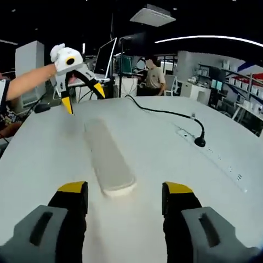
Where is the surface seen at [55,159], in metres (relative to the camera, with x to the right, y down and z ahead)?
(-0.173, 0.065, 0.222)

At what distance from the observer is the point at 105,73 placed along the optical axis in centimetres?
55.1

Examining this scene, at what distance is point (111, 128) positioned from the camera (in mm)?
359

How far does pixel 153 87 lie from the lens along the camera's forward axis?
196.4cm

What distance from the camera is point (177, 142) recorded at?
0.318 metres

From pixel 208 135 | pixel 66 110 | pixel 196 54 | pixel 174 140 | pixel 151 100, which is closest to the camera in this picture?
pixel 174 140

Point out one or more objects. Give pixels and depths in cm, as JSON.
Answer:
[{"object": "counter", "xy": [171, 159], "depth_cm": 25.6}, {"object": "person", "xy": [156, 78], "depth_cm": 186.0}]

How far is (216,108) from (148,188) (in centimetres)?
442.2

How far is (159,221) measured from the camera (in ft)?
0.433

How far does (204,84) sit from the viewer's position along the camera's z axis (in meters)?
3.329

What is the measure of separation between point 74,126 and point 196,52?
18.441 ft

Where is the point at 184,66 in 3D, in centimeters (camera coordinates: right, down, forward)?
(246.6, -296.3, 431.2)

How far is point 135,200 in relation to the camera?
16.4 centimetres

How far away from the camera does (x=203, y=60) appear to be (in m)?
3.502

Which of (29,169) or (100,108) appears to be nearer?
(29,169)

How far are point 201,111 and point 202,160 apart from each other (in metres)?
0.501

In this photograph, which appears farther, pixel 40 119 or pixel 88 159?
pixel 40 119

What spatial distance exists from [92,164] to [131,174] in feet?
0.283
